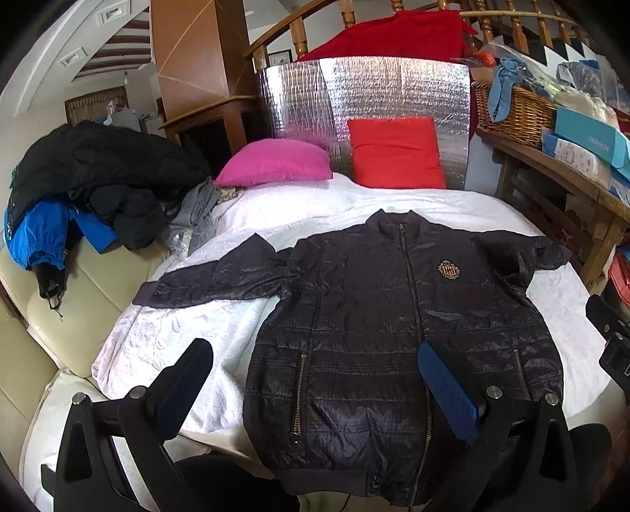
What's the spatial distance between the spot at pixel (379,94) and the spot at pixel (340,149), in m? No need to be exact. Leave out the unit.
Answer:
0.34
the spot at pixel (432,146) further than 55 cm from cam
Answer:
yep
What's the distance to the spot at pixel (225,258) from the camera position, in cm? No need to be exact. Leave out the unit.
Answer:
56
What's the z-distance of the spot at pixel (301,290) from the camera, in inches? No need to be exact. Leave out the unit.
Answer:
18
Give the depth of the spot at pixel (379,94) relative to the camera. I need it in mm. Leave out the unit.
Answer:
858
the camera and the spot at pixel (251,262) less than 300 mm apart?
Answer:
nope
